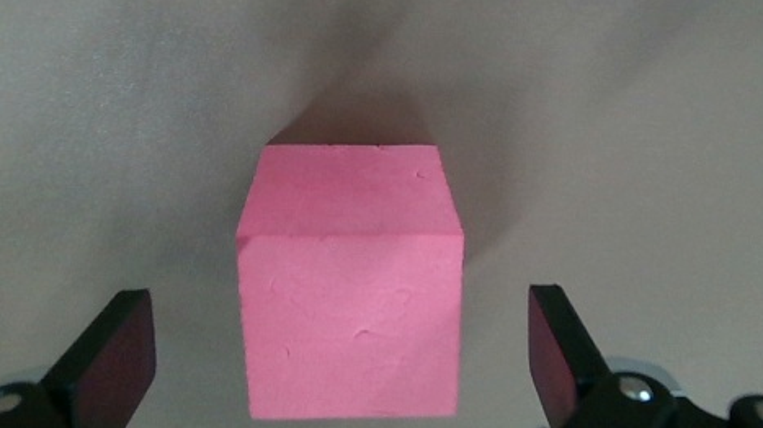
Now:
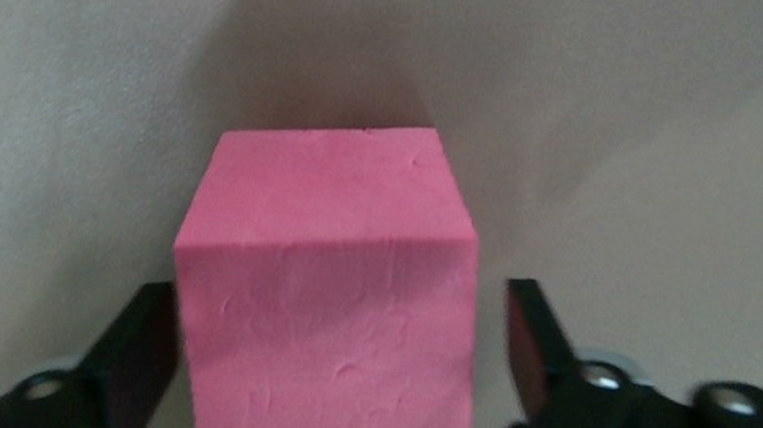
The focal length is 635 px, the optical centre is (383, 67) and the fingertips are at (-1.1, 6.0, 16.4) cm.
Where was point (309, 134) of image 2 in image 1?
[334, 149]
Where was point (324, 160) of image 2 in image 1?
[346, 171]
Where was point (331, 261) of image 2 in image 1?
[352, 251]
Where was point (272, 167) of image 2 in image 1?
[305, 175]
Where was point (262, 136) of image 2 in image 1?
[296, 149]
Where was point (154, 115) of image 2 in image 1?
[209, 130]
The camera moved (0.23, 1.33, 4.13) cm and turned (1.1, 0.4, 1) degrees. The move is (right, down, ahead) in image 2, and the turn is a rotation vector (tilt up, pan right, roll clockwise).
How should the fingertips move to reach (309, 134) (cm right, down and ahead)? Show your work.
In image 1: (334, 149)
Lens distortion: small
Corrected for the turn = (334, 149) rotated by (-1.1, -0.4, -1) degrees = (331, 162)
Shift in y = 162 - 134 = 28 px
Pixels from centre = 162 - 67 = 95 px
Depth = (focal length × move down - pixels from centre × move ahead) / shift = (635 × 1.33 - 95 × 4.13) / 28 = (844.55 - 392.35) / 28 = 452.2 / 28 = 16.1 cm
Right of the camera = (x - centre x) × depth / focal length = (309 - 383) × 16.1 / 635 = -1.9 cm
Down from the camera = (y - centre y) × depth / focal length = (134 - 67) × 16.1 / 635 = 1.7 cm
Offset = (right, down, depth) - fingertips = (-1.9, 1.7, 16.1) - (-1.1, 6.0, 16.4) = (-0.8, -4.3, -0.3) cm
Between the fingers? no
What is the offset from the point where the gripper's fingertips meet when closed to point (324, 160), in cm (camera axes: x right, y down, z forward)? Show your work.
In image 1: (346, 171)
Lens distortion: small
Corrected for the turn = (346, 171) rotated by (-1.1, -0.4, -1) degrees = (343, 184)
Shift in y = 184 - 160 = 24 px
Pixels from centre = 184 - 67 = 117 px
Depth = (focal length × move down - pixels from centre × move ahead) / shift = (635 × 1.33 - 117 × 4.13) / 24 = (844.55 - 483.21) / 24 = 361.34 / 24 = 15.1 cm
Right of the camera = (x - centre x) × depth / focal length = (324 - 383) × 15.1 / 635 = -1.4 cm
Down from the camera = (y - centre y) × depth / focal length = (160 - 67) × 15.1 / 635 = 2.2 cm
Offset = (right, down, depth) - fingertips = (-1.4, 2.2, 15.1) - (-1.1, 6.0, 16.4) = (-0.3, -3.8, -1.3) cm
Between the fingers? no
